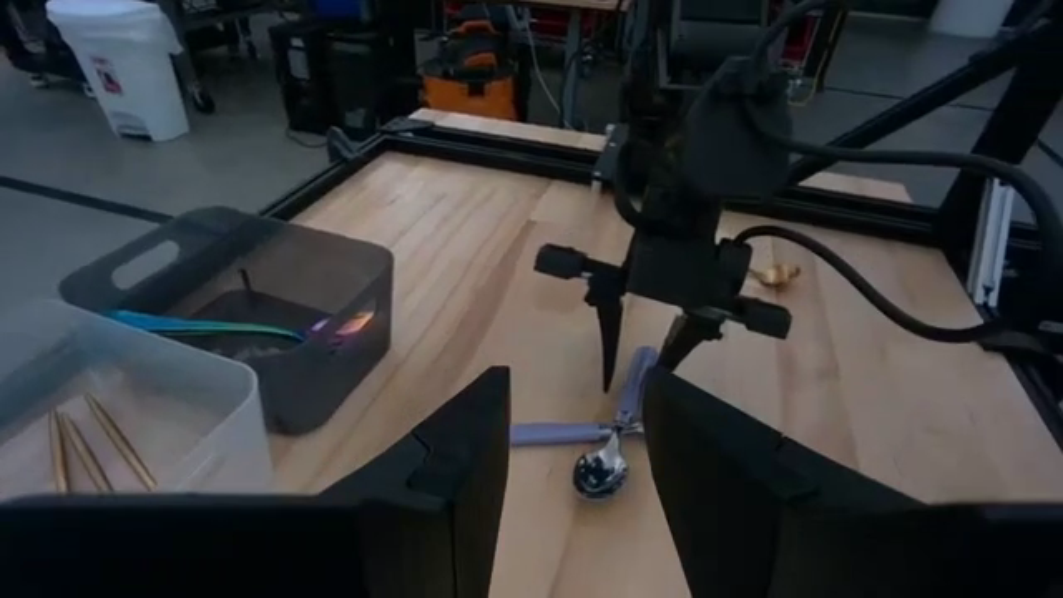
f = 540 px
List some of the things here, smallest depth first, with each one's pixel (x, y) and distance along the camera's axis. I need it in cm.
1. gold metal object: [80, 446], 35.1 cm
2. gold metal object: [57, 437], 35.5 cm
3. gold chopstick: [105, 421], 36.5 cm
4. clear plastic bin: [193, 417], 37.0 cm
5. black case: [216, 263], 47.2 cm
6. white trash bin: [123, 49], 250.7 cm
7. orange tool bag: [472, 72], 251.3 cm

